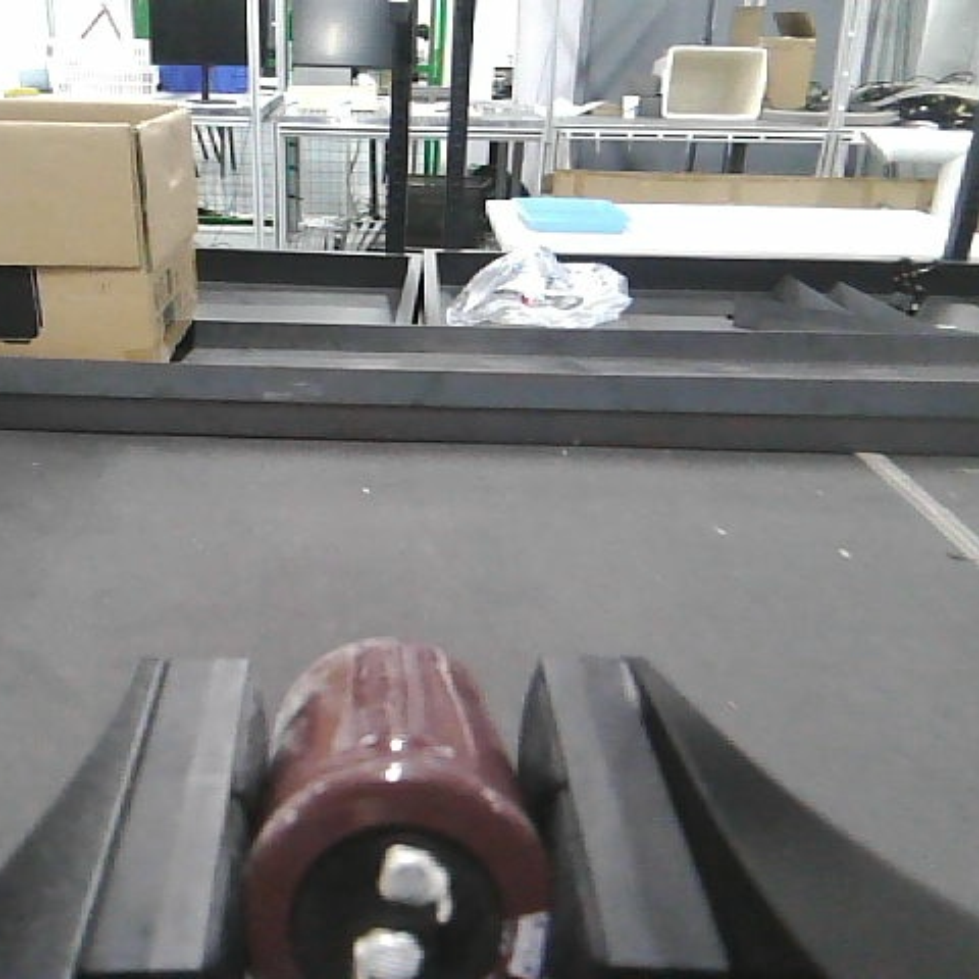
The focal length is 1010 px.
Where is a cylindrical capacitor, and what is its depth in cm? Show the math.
Pixel: (398, 857)
Edges: (266, 808), (521, 808)
Span in the image = 521 − 266 = 255 px
Physical span ≈ 2.3 cm
Depth = focal length × physical span ÷ span in the image = 1010 × 2.3 ÷ 255 = 9.1 cm
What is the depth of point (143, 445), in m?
0.961
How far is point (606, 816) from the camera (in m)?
0.087
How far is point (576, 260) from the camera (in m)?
1.829
